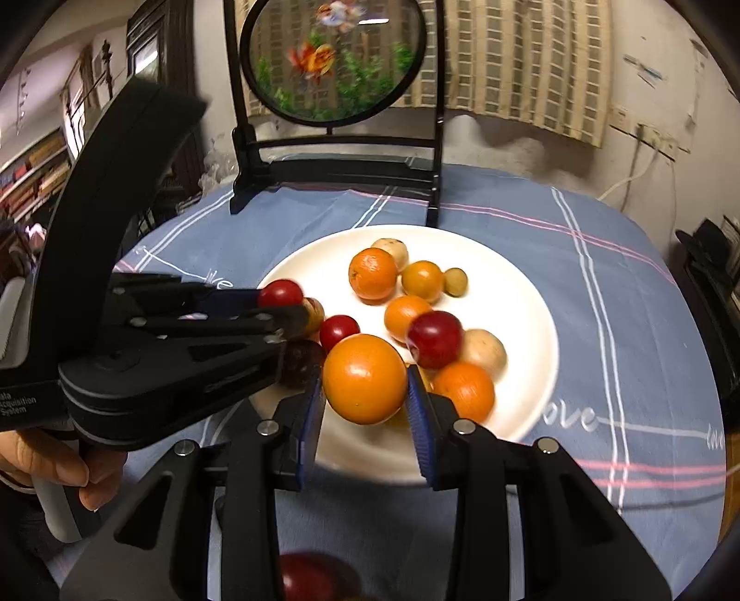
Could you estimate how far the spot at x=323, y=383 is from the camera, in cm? 10.8 centimeters.
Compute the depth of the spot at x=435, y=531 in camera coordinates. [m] Roughly 0.127 meters from the viewpoint.
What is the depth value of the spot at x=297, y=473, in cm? About 6.0 centimeters from the camera.
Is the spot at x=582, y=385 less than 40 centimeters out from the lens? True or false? True.
